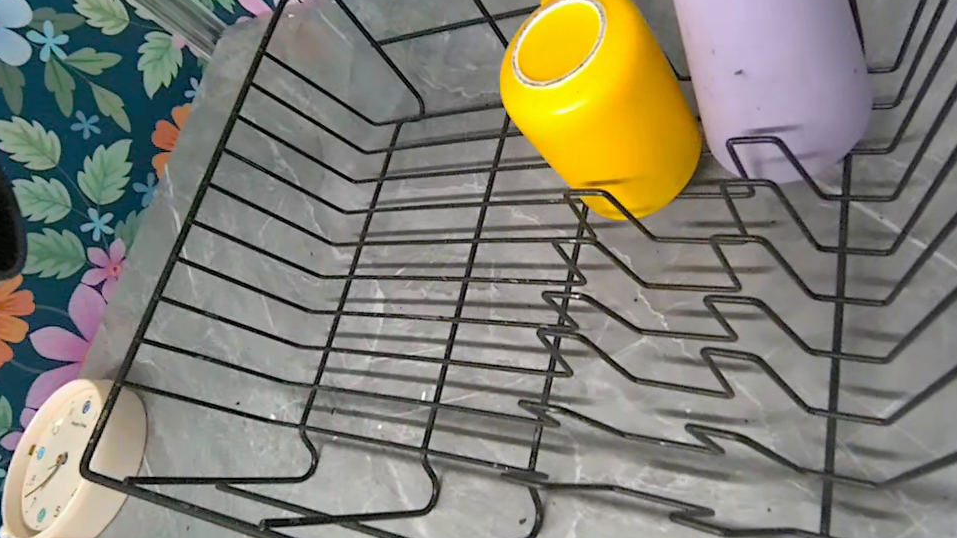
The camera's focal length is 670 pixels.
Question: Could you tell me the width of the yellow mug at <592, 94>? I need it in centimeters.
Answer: 7.3 centimeters.

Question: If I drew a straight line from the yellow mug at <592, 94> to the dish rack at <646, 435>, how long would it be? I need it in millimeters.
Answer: 159 millimeters.

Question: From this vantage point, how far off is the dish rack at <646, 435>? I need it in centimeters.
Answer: 33.8 centimeters.

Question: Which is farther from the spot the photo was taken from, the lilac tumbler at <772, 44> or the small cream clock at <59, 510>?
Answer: The small cream clock.

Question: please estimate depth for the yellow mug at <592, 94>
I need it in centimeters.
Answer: 30.9 centimeters.

